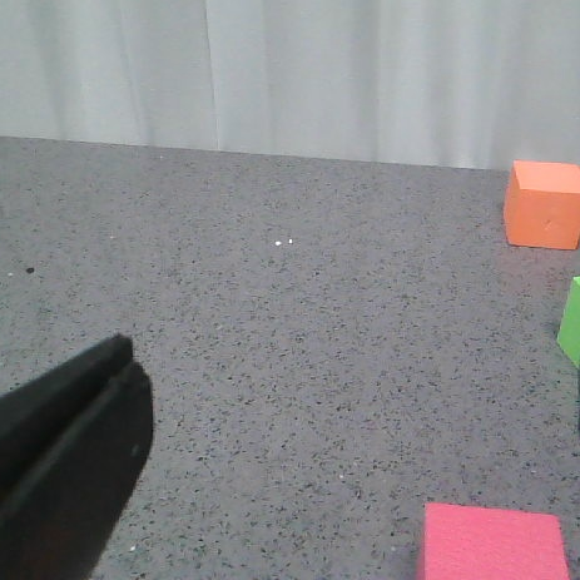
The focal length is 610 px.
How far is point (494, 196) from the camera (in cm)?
65.8
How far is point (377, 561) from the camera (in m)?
0.321
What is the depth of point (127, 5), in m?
0.634
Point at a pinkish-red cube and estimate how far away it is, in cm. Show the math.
Location: (496, 543)
Edge pixels: (422, 541), (563, 541)
Span in the image = 563 − 422 = 141 px
Actual span ≈ 6.1 cm
Depth = focal length × actual span / span in the image = 610 × 6.1 / 141 = 26.4 cm
